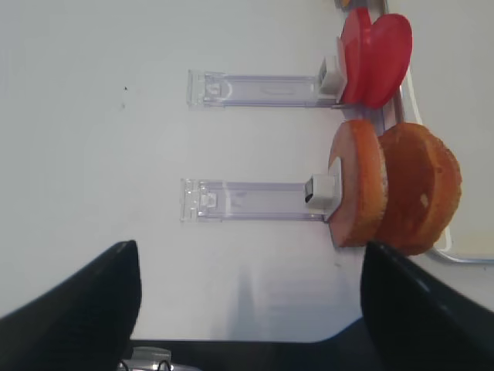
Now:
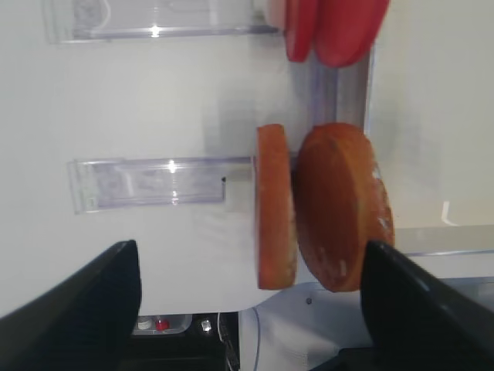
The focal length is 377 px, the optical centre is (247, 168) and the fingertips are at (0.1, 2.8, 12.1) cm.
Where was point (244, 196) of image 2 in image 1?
[328, 188]
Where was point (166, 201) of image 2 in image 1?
[253, 216]
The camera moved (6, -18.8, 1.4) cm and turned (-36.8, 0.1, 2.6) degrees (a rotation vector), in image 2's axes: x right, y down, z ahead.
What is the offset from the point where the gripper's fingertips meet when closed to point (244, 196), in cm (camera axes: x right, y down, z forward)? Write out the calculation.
Same point in image 1: (328, 188)
Lens distortion: small
Without the rotation = (328, 188) rotated by (36.8, -0.1, -2.6) degrees = (338, -89)
Parallax in y = -89 - 196 = -285 px
Pixels from centre = -89 - 168 = -257 px
Depth = (focal length * move down - pixels from centre * move ahead) / parallax = (377 * (-18.8) - (-257) * 1.4) / (-285) = (-7087.6 - (-359.8)) / (-285) = -6727.8 / (-285) = 23.6 cm
Right of the camera = (x - centre x) * depth / focal length = (244 - 247) * 23.6 / 377 = -0.2 cm
Down from the camera = (y - centre y) * depth / focal length = (196 - 168) * 23.6 / 377 = 1.8 cm
From the fingertips = (right, down, depth) - fingertips = (-0.2, 1.8, 23.6) - (0.1, 2.8, 12.1) = (-0.3, -1.0, 11.5) cm
If I closed now, would that point be between the fingertips? no
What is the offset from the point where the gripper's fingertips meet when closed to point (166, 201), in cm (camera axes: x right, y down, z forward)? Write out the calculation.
Same point in image 1: (253, 216)
Lens distortion: small
Without the rotation = (253, 216) rotated by (36.8, -0.1, -2.6) degrees = (249, -46)
Parallax in y = -46 - 201 = -247 px
Pixels from centre = -46 - 168 = -214 px
Depth = (focal length * move down - pixels from centre * move ahead) / parallax = (377 * (-18.8) - (-214) * 1.4) / (-247) = (-7087.6 - (-299.6)) / (-247) = -6788 / (-247) = 27.5 cm
Right of the camera = (x - centre x) * depth / focal length = (166 - 247) * 27.5 / 377 = -5.9 cm
Down from the camera = (y - centre y) * depth / focal length = (201 - 168) * 27.5 / 377 = 2.4 cm
From the fingertips = (right, down, depth) - fingertips = (-5.9, 2.4, 27.5) - (0.1, 2.8, 12.1) = (-6.0, -0.4, 15.4) cm
If I closed now, would that point be between the fingertips? no
